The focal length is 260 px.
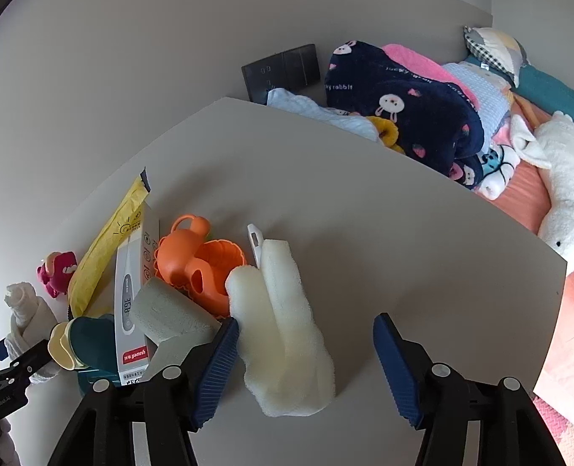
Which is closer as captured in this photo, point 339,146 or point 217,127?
point 339,146

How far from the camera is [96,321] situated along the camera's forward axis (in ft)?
0.469

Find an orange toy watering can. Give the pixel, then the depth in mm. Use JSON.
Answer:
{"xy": [197, 263], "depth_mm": 151}

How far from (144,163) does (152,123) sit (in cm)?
7.5

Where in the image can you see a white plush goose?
(560, 191)

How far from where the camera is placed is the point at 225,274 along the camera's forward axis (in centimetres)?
14.9

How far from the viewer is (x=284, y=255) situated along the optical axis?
4.83 inches

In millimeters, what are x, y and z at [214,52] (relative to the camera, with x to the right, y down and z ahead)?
(-118, -284, 323)

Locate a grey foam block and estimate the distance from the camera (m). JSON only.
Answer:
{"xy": [171, 313], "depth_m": 0.123}

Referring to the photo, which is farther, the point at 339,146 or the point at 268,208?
the point at 339,146

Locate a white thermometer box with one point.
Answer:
(131,292)

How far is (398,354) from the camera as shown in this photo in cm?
7.7

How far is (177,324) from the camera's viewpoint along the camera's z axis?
119 mm

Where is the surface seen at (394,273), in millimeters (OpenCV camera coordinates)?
(67, 25, 151)

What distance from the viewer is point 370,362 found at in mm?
122

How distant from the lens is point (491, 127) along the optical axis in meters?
0.465

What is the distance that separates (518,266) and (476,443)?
12.7cm

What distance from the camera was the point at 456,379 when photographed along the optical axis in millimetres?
58

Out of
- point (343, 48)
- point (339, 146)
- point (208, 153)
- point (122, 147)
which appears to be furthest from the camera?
point (343, 48)

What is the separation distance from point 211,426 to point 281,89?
1.618 feet

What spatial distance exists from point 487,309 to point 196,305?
0.176m
